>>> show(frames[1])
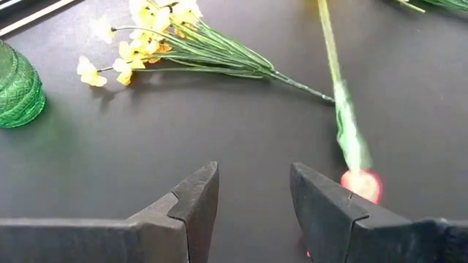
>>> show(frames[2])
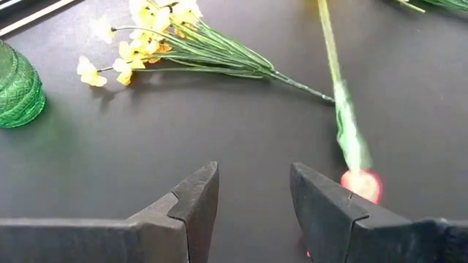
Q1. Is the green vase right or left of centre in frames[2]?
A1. left

